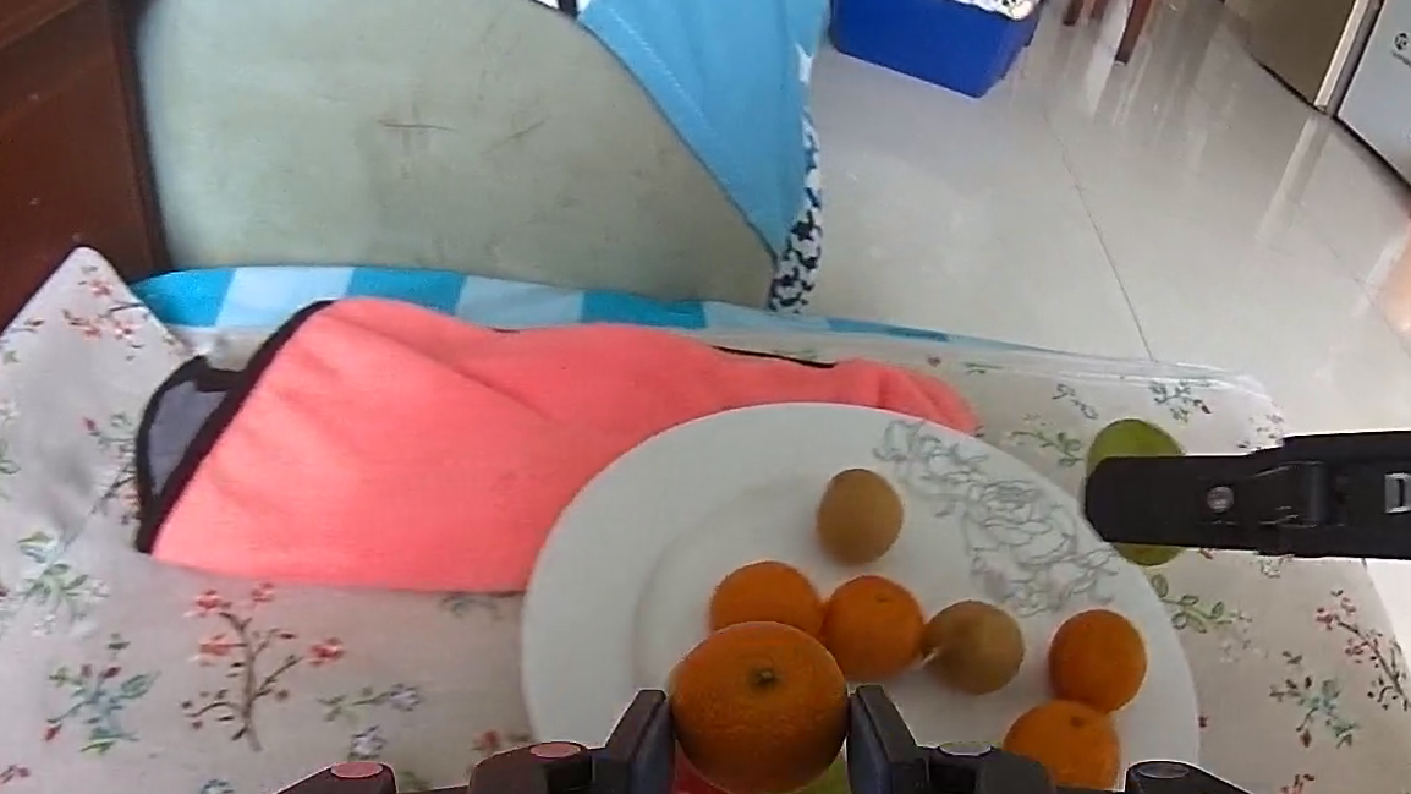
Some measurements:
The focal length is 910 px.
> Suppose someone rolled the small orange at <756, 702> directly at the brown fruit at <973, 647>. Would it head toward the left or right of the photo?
right
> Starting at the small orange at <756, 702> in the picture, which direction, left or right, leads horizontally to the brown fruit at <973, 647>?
right
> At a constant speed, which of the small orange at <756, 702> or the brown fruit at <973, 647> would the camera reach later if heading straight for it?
the brown fruit
